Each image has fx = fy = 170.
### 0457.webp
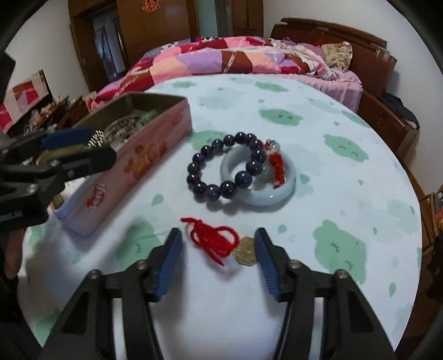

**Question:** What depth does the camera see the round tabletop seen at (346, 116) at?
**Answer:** About 217 millimetres.

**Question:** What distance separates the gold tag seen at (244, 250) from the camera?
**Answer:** About 117 millimetres.

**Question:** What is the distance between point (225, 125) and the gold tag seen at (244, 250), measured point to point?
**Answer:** About 162 millimetres.

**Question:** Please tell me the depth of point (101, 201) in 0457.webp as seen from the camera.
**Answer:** About 129 millimetres.

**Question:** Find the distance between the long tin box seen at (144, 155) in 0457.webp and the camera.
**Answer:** About 160 millimetres.

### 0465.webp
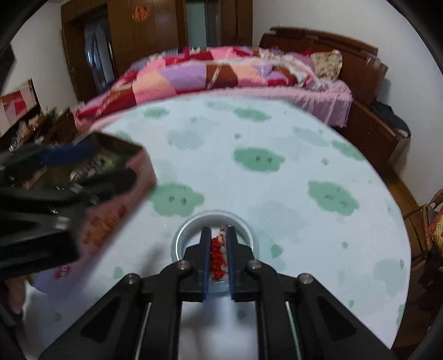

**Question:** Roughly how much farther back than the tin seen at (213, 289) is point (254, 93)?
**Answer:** About 692 millimetres.

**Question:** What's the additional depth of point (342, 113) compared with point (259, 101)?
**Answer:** About 655 millimetres.

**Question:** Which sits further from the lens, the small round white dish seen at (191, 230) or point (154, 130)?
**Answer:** Point (154, 130).

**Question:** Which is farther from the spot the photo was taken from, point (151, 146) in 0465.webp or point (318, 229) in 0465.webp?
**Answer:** Point (151, 146) in 0465.webp.

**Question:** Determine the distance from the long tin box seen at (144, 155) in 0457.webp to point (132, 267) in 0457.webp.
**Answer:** About 119 millimetres.

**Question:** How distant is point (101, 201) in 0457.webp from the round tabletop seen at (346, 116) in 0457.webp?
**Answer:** About 377 millimetres.

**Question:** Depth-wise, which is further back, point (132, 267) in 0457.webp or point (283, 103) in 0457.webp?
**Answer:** Point (283, 103) in 0457.webp.

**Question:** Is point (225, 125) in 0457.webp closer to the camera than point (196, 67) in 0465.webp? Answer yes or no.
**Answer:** Yes.

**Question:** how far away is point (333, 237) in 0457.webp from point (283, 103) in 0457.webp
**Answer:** About 227 millimetres.

